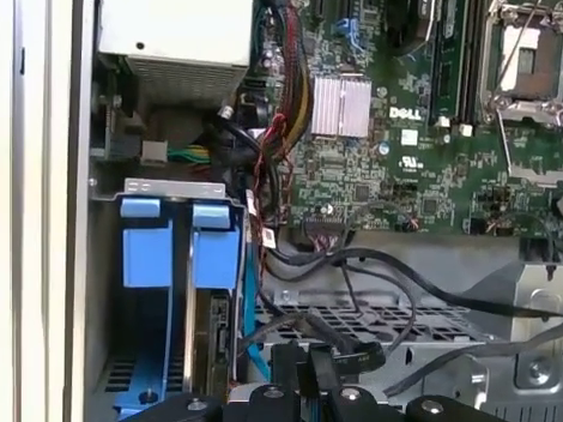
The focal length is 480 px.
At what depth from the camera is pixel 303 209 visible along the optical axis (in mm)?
362

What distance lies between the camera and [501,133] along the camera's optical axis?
377 millimetres

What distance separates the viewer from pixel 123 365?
0.954 ft

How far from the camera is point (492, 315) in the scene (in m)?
0.330

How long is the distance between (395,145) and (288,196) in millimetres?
95

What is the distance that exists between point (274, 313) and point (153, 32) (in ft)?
0.724

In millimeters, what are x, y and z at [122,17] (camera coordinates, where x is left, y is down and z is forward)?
(64, -79, 191)

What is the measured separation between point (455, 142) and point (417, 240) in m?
0.085

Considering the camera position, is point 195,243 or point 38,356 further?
point 38,356

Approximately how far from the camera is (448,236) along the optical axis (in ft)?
1.329

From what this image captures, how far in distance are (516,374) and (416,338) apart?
0.245 ft

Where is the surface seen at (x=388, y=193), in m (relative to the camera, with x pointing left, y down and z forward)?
(-0.084, -0.014, 0.377)

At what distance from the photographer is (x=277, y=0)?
280mm

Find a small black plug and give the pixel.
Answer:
(346, 359)

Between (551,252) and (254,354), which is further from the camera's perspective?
(551,252)

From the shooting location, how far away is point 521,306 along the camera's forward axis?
0.315 meters

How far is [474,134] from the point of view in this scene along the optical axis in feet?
1.218

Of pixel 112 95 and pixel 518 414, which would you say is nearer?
pixel 112 95
